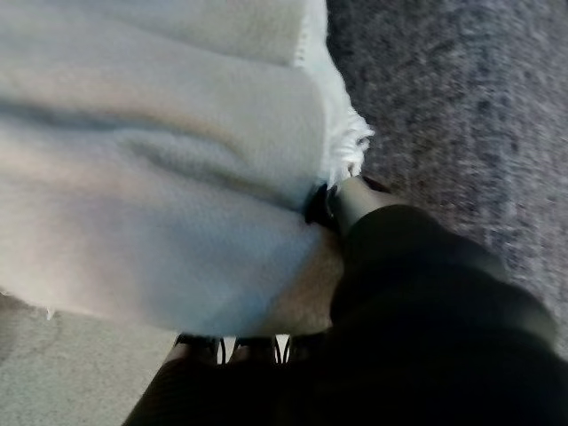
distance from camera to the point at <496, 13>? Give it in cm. Estimated at 12.4 cm.
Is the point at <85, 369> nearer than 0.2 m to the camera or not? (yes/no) No.
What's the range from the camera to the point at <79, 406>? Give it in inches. I'd say 12.6 in.
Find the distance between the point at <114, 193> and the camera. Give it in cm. It's 7.2 cm away.
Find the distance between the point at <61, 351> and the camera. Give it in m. Approximately 0.313 m.
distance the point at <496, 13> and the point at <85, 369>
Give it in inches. Close to 18.9 in.
